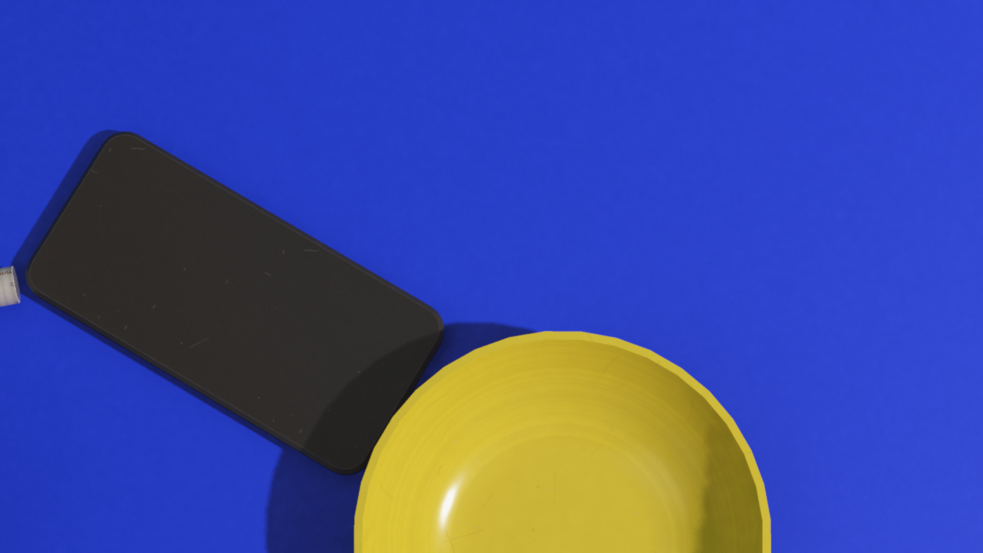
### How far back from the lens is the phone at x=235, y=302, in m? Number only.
1.35

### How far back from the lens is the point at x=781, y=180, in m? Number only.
1.37

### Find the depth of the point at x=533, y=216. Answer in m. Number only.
1.37

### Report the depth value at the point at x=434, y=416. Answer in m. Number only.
1.33

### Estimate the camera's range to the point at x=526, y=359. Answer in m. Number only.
1.33

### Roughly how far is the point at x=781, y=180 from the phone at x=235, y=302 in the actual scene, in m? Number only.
0.21

